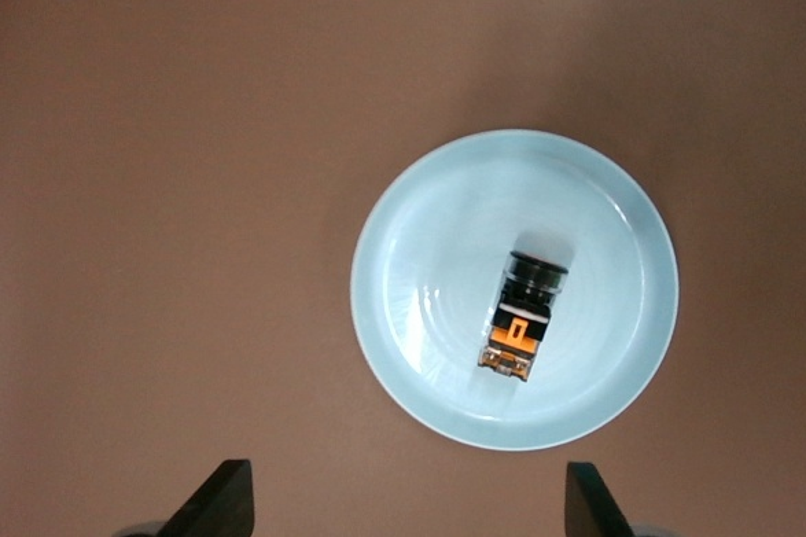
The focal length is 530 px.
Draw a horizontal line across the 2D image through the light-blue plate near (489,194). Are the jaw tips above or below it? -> below
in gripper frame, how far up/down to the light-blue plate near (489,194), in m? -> 0.104 meters up
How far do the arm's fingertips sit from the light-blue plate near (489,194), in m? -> 0.188 meters
